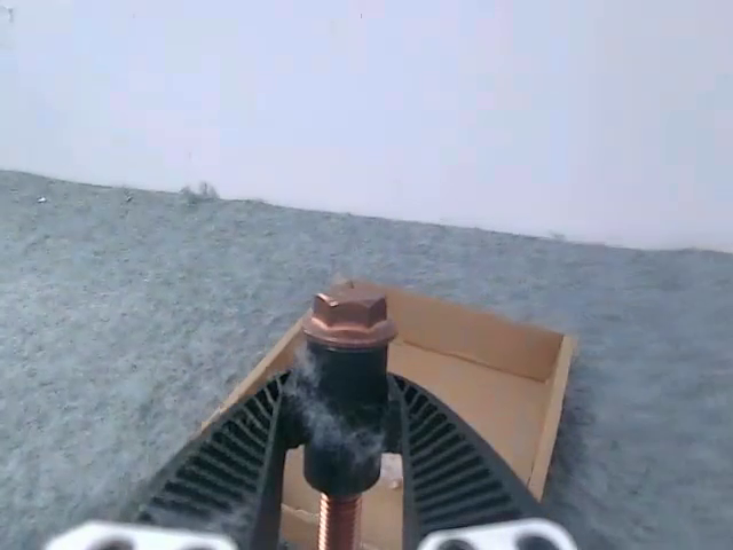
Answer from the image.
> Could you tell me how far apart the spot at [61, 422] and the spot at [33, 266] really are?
19.6 cm
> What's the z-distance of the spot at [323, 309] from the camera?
10.6 cm
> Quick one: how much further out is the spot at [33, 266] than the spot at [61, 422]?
13.4 cm
